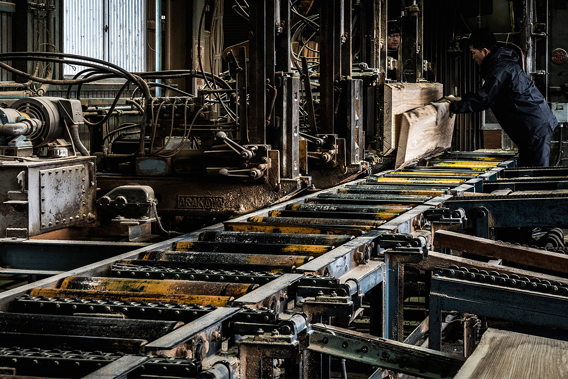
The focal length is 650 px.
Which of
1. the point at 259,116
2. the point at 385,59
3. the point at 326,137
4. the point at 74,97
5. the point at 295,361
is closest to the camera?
the point at 295,361

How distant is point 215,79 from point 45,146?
154 centimetres

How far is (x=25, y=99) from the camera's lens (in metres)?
4.46

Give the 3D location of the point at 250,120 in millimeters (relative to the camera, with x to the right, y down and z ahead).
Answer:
(-238, -493, 4672)

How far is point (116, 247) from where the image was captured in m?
3.87

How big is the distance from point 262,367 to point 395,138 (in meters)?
4.67

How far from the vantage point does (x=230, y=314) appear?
2.01 metres

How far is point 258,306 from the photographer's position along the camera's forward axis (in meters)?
2.17

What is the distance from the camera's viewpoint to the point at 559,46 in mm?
8625

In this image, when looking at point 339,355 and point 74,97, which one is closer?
point 339,355

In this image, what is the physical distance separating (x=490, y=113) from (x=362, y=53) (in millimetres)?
3319

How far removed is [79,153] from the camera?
4.66m

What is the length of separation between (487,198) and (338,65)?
2.24 meters

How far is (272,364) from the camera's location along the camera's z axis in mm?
2000

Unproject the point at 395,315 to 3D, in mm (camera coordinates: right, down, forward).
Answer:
(558, 631, 3279)

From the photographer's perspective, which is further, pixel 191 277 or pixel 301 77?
pixel 301 77

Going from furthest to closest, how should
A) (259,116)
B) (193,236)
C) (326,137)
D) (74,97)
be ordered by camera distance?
1. (74,97)
2. (326,137)
3. (259,116)
4. (193,236)

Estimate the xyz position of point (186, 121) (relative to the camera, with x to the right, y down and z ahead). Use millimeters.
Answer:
(-786, -551, 5262)

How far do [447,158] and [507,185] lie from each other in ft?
8.37

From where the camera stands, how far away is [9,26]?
1016cm

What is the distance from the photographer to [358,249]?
3016mm

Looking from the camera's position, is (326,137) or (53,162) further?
(326,137)

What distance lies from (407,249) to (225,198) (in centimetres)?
213
